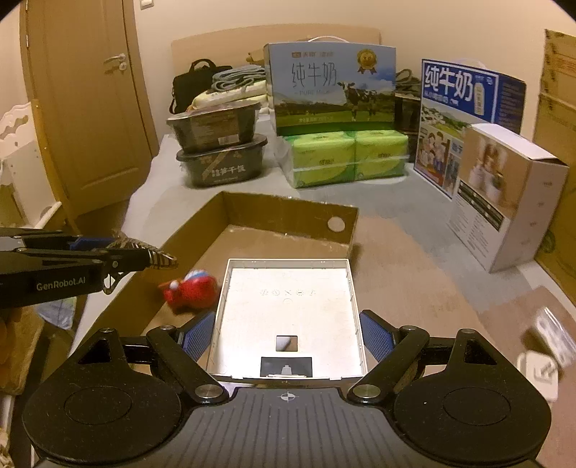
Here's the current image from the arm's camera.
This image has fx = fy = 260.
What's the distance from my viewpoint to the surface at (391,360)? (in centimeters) 7.0cm
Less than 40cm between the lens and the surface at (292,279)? yes
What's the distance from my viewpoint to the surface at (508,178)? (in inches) 9.6in
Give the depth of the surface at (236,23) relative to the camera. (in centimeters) 112.7cm
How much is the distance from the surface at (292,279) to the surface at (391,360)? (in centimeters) 9.8cm
